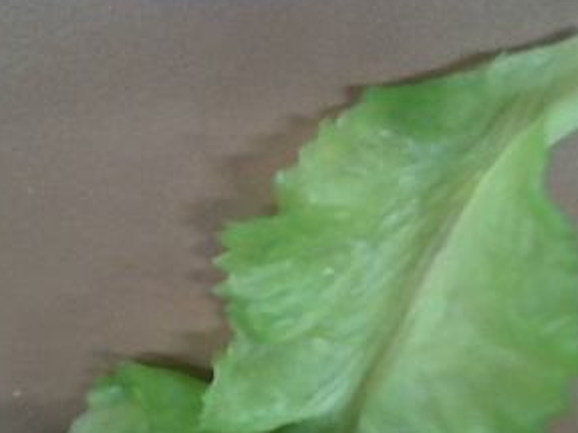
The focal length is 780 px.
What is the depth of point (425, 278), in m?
0.128
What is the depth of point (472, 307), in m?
0.125
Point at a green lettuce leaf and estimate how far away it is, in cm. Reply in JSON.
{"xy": [371, 421], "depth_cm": 14.1}
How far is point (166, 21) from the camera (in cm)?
12.1
